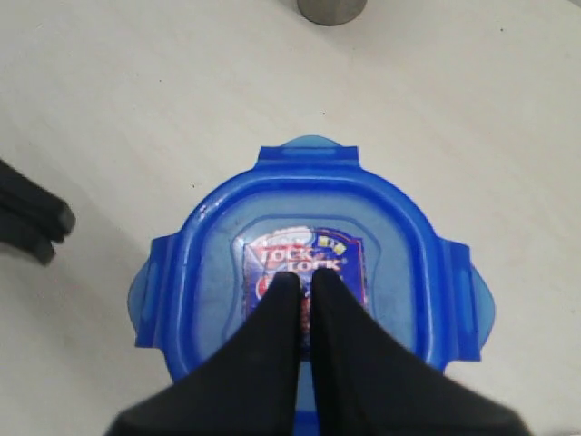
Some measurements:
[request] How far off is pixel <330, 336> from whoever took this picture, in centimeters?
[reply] I'd estimate 8.3 centimetres.
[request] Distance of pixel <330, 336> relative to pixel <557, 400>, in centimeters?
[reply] roughly 25.0 centimetres
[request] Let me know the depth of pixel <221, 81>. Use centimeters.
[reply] About 35.9 centimetres from the camera.
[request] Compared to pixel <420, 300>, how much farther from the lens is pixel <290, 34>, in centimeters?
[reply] Roughly 24.5 centimetres farther from the camera.
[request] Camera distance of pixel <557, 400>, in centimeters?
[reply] It's roughly 26.2 centimetres from the lens.
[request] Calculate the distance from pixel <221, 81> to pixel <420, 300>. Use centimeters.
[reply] Just about 28.0 centimetres.
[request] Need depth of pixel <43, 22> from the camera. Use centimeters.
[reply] Looks like 39.6 centimetres.
